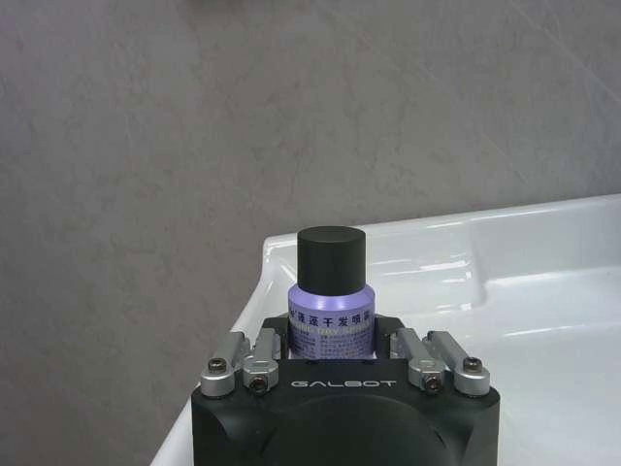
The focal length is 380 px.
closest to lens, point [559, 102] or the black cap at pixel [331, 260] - the black cap at pixel [331, 260]
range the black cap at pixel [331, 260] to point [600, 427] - 10 inches
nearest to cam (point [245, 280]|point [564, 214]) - point [564, 214]
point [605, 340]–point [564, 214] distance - 5 inches
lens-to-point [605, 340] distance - 12 inches
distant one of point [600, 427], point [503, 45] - point [503, 45]
